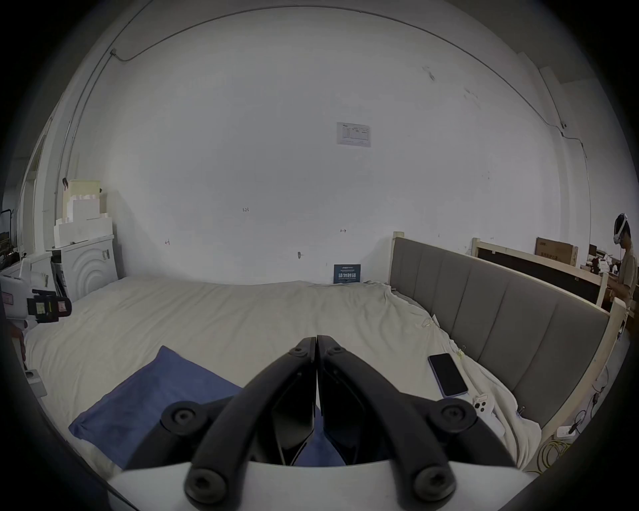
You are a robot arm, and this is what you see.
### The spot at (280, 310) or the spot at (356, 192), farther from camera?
the spot at (356, 192)

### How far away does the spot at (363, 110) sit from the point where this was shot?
39.5 in

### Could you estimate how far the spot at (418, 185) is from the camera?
44.8 in

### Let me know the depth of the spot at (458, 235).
48.6 in

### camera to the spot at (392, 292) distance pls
37.9 in

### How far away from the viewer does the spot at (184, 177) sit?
39.5 in

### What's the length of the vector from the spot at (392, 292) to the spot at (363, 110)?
46.5 in

